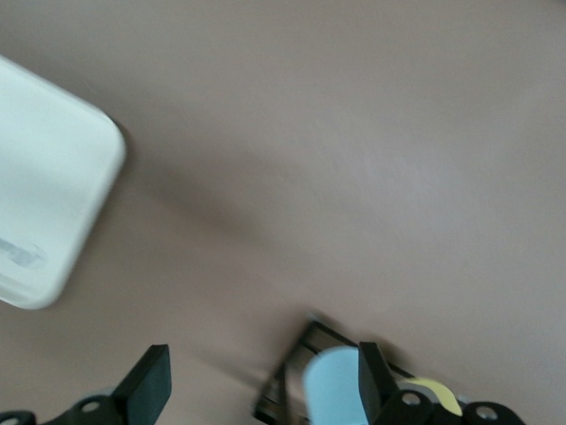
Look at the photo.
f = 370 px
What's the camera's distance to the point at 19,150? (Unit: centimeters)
36.7cm

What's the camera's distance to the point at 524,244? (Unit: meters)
0.401m

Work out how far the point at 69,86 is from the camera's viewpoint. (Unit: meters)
0.359m

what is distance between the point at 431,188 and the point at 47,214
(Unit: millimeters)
400mm

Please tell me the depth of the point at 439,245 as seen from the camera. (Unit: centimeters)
39.9cm

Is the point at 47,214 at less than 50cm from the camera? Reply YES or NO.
YES

